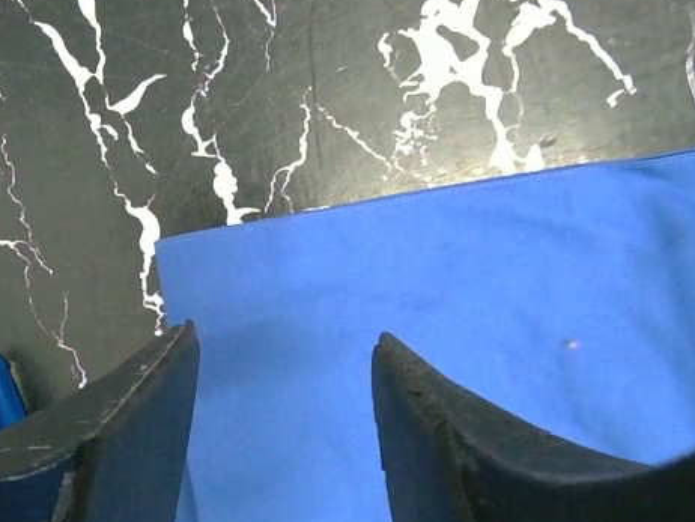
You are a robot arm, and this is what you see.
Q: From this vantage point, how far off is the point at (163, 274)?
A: 8.4 inches
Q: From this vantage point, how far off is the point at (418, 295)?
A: 8.8 inches
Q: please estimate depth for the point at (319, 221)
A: 8.6 inches
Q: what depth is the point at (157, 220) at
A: 8.5 inches
